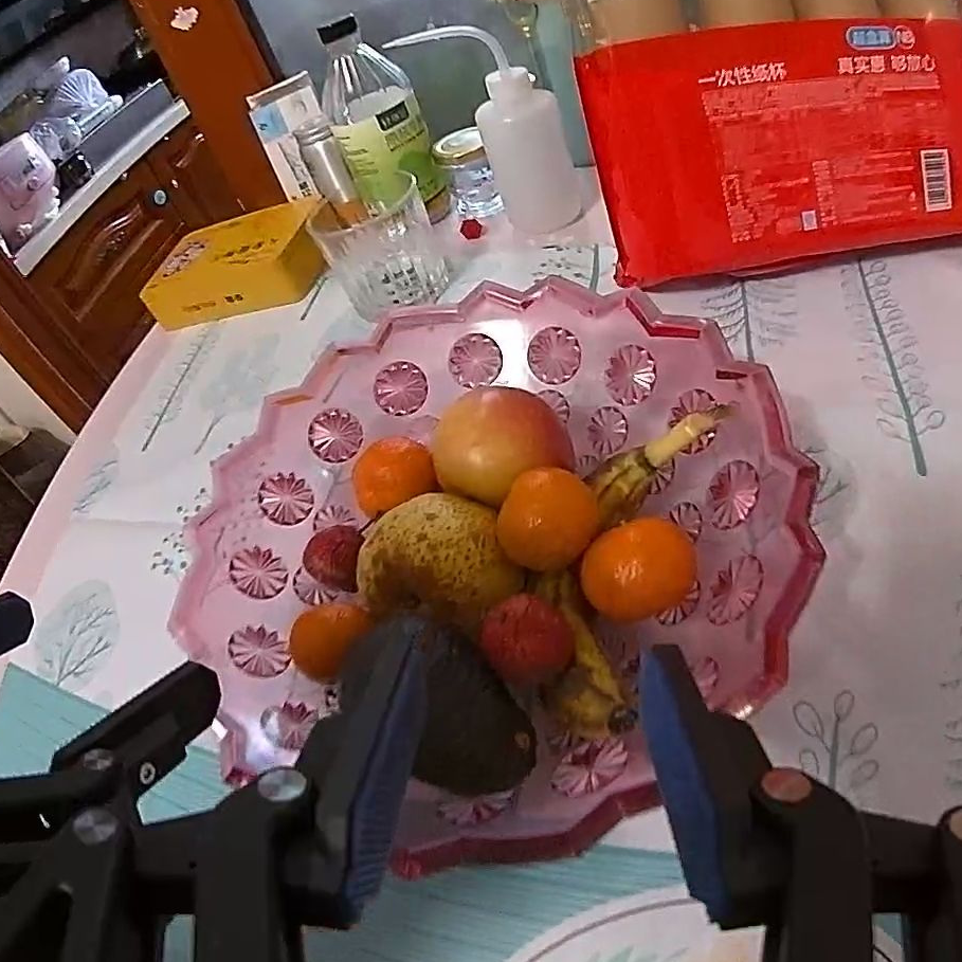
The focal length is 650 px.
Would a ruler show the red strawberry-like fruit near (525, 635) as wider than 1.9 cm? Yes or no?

yes

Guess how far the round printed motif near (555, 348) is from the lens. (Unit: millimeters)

327 mm

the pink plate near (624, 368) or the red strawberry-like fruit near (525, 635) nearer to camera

the red strawberry-like fruit

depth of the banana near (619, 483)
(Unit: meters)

0.277 m

